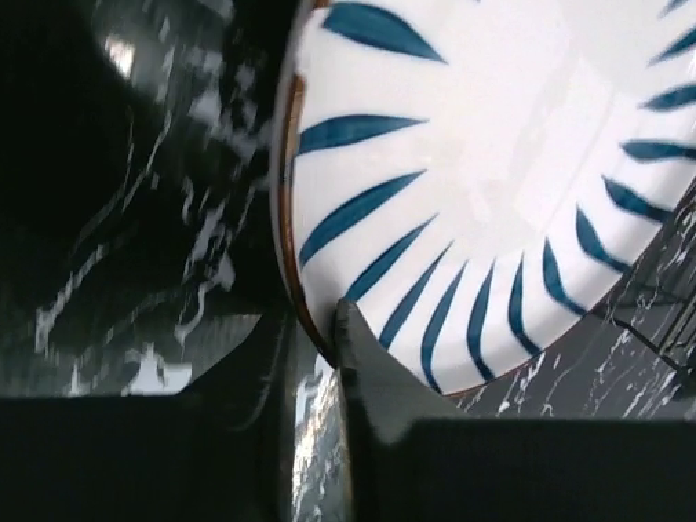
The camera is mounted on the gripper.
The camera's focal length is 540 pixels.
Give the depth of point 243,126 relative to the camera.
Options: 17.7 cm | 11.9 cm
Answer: 11.9 cm
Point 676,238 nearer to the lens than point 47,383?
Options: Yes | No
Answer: No
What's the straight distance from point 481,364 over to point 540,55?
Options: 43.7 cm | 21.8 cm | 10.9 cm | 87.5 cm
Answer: 10.9 cm
